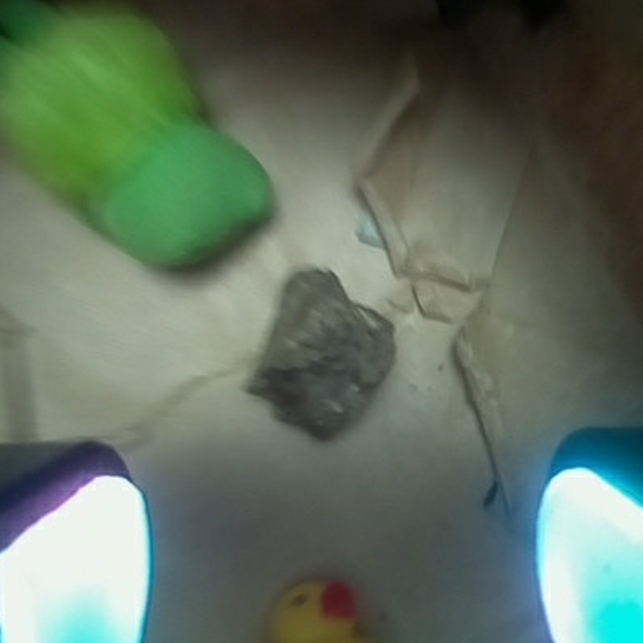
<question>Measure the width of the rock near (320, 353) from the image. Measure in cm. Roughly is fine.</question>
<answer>~3cm</answer>
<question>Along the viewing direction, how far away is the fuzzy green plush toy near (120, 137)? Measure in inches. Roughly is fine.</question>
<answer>~4in</answer>
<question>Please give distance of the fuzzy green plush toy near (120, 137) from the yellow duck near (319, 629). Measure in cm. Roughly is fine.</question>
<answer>~12cm</answer>
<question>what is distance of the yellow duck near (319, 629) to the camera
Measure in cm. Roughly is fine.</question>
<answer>~12cm</answer>
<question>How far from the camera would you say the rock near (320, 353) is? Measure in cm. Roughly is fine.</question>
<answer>~13cm</answer>
